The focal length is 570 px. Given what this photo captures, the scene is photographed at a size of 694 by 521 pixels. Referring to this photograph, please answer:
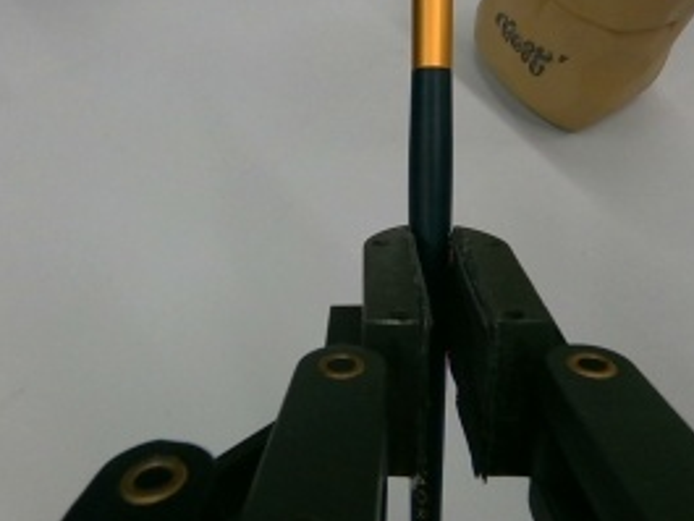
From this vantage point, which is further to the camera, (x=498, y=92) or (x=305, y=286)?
(x=498, y=92)

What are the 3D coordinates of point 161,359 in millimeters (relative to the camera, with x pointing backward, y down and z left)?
(-205, 35, 65)

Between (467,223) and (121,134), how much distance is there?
153 mm

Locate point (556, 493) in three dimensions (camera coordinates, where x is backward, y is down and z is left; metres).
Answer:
(-0.070, 0.029, -0.026)

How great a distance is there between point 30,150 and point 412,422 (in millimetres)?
232

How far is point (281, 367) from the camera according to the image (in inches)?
7.99

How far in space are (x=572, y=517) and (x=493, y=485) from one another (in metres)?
0.127

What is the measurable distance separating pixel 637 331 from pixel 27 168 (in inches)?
9.92

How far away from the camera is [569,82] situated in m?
0.219

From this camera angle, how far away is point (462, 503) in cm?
18.1

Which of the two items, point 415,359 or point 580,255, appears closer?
point 415,359

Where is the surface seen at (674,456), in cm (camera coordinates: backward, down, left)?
(-5.4, 1.9, -3.2)

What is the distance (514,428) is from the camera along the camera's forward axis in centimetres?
7.8

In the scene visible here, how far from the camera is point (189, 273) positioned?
0.220 m

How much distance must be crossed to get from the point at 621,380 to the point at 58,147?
0.809ft

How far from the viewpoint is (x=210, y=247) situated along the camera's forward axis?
22.5cm

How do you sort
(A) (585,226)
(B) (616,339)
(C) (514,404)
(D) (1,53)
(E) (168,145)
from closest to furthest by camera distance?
1. (C) (514,404)
2. (B) (616,339)
3. (A) (585,226)
4. (E) (168,145)
5. (D) (1,53)

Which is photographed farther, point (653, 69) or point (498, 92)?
point (498, 92)

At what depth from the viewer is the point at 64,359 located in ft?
0.674

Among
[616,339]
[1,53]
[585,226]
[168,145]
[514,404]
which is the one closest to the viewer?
[514,404]

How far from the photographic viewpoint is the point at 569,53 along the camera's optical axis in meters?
0.209

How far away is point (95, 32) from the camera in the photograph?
0.279 metres

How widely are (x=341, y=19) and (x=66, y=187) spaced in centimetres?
14.9
